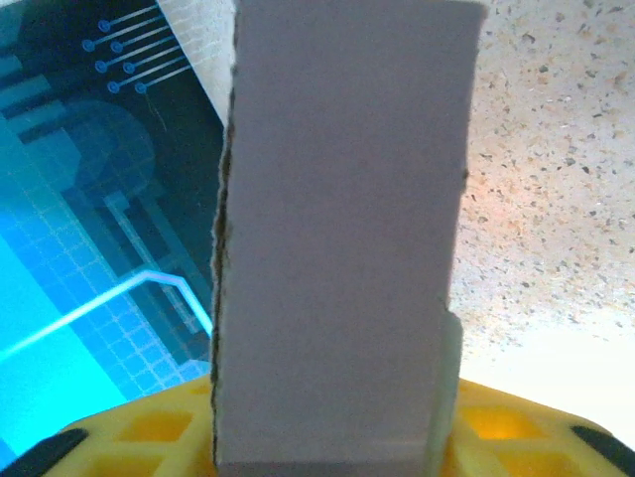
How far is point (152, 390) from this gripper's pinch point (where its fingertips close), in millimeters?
758

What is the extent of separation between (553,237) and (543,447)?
117 millimetres

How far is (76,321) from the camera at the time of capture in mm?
683

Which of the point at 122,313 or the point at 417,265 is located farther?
the point at 122,313

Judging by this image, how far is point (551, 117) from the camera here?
0.419 feet

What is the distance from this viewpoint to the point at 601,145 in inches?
4.63

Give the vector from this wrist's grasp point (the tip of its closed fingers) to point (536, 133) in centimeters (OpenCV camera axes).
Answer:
(7.5, -7.3, 4.3)

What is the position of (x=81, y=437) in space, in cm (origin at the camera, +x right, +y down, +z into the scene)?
(-3.8, 3.1, 6.1)

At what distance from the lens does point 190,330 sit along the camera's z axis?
0.746 m

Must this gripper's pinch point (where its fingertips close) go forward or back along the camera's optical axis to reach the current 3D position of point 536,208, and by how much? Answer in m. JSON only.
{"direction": "forward", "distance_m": 0.060}

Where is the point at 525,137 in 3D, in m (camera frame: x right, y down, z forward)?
(0.075, -0.038, 0.141)

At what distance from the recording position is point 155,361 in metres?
0.731

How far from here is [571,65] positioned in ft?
0.372

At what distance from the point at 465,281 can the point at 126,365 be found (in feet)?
2.261

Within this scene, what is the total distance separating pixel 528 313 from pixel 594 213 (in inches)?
3.05

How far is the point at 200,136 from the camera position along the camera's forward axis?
28.32 inches

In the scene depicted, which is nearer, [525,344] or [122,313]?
[525,344]

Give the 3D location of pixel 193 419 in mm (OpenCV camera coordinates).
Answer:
(-22, 31, 67)

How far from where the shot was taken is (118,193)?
684 millimetres

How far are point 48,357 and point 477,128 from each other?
31.00 inches

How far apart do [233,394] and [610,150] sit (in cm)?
12.7

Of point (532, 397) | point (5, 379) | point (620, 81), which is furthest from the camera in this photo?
point (5, 379)

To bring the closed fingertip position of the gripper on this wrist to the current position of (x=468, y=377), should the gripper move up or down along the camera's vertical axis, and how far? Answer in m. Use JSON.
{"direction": "down", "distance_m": 0.070}

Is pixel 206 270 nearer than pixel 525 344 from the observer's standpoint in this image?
No

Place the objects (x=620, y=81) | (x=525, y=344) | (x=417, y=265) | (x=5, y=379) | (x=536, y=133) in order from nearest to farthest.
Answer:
1. (x=417, y=265)
2. (x=620, y=81)
3. (x=536, y=133)
4. (x=525, y=344)
5. (x=5, y=379)

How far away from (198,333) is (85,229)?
0.907 ft

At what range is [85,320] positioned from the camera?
0.688 m
